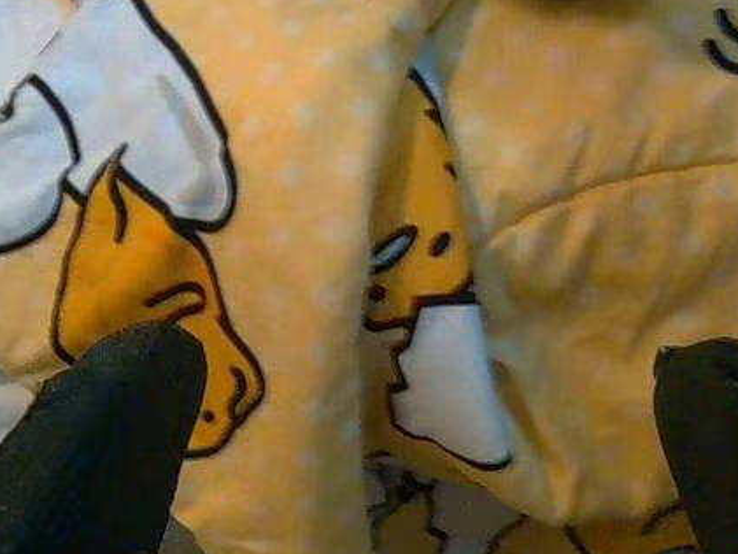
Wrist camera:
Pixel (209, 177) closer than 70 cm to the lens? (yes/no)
Yes.
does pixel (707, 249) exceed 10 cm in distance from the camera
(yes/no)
Yes.
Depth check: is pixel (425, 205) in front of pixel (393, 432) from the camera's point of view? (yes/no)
Yes.
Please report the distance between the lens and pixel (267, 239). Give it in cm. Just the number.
31.5
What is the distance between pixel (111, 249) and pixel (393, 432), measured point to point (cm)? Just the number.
17.2
